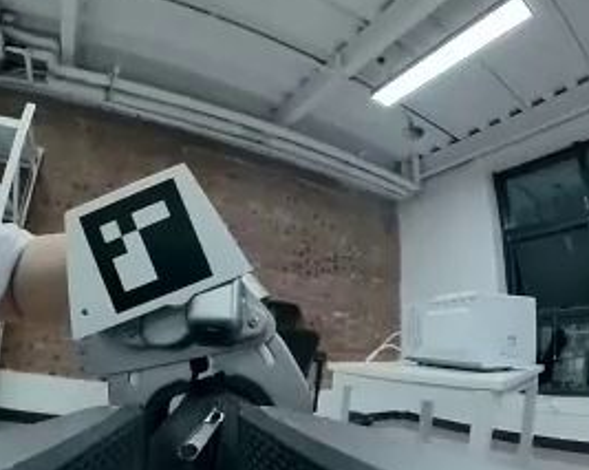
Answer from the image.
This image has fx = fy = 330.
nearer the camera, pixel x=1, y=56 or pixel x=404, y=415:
pixel x=1, y=56
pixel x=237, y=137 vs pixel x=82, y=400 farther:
pixel x=237, y=137
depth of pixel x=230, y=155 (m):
2.93
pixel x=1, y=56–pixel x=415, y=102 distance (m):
3.43
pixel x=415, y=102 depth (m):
2.92
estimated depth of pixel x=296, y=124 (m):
3.22
